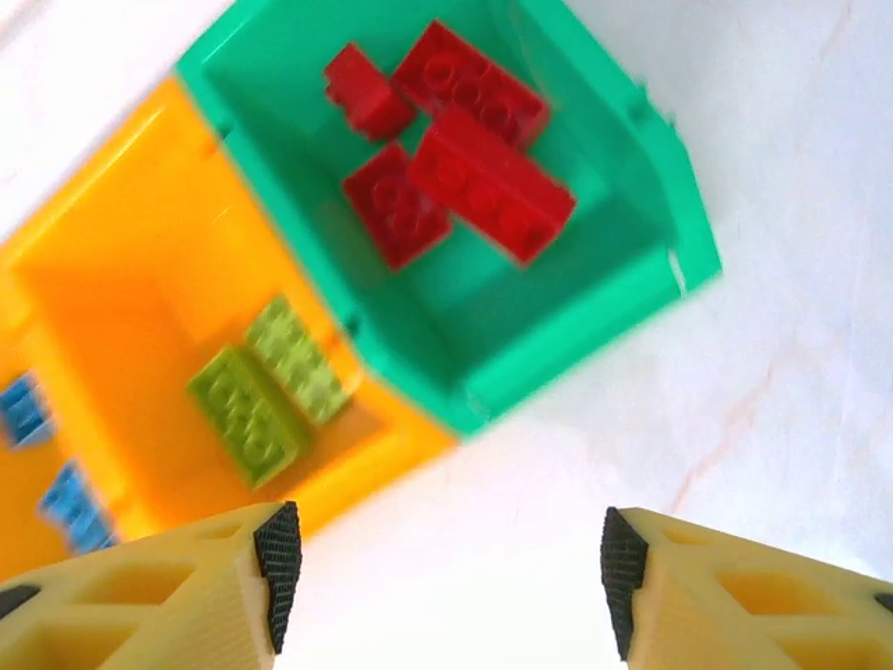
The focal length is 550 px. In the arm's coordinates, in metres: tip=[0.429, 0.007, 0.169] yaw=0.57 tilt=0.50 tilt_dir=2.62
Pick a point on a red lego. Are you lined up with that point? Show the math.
Red lego: at (463, 166)
Spot straight below the gripper: (538, 401)
Offset right in the image ≈ -0.025 m
Offset up in the image ≈ 0.096 m
Image right, in the arm's axes = (cos(yaw), sin(yaw)) = (cos(0.57), sin(0.57)) = (0.842, 0.540)
Image up, in the arm's axes = (-sin(yaw), cos(yaw)) = (-0.540, 0.842)
Move = offset right × image right + offset up × image up = -0.025 × (0.842, 0.540) + 0.096 × (-0.540, 0.842) = (-0.073, 0.067) m
Target = tip + move = (0.429, 0.007) + (-0.073, 0.067) = (0.356, 0.074) m
Distance to move = √((-0.073)² + 0.067²) = 0.099 m
Lined up (within 0.02 m)? 0.099 ≥ 0.02, so no
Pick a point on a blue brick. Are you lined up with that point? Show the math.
Blue brick: at (25, 422)
Spot straight below the gripper: (538, 401)
Offset right in the image ≈ -0.283 m
Offset up in the image ≈ -0.022 m
Image right, in the arm's axes = (cos(yaw), sin(yaw)) = (cos(0.57), sin(0.57)) = (0.842, 0.540)
Image up, in the arm's axes = (-sin(yaw), cos(yaw)) = (-0.540, 0.842)
Move = offset right × image right + offset up × image up = -0.283 × (0.842, 0.540) + (-0.022) × (-0.540, 0.842) = (-0.226, -0.171) m
Target = tip + move = (0.429, 0.007) + (-0.226, -0.171) = (0.203, -0.164) m
Distance to move = √((-0.226)² + (-0.171)²) = 0.283 m
Lined up (within 0.02 m)? 0.283 ≥ 0.02, so no
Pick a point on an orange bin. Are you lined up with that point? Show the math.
Orange bin: at (147, 268)
Spot straight below the gripper: (538, 401)
Offset right in the image ≈ -0.204 m
Offset up in the image ≈ 0.063 m
Image right, in the arm's axes = (cos(yaw), sin(yaw)) = (cos(0.57), sin(0.57)) = (0.842, 0.540)
Image up, in the arm's axes = (-sin(yaw), cos(yaw)) = (-0.540, 0.842)
Move = offset right × image right + offset up × image up = -0.204 × (0.842, 0.540) + 0.063 × (-0.540, 0.842) = (-0.206, -0.057) m
Target = tip + move = (0.429, 0.007) + (-0.206, -0.057) = (0.223, -0.050) m
Distance to move = √((-0.206)² + (-0.057)²) = 0.214 m
Lined up (within 0.02 m)? 0.214 ≥ 0.02, so no
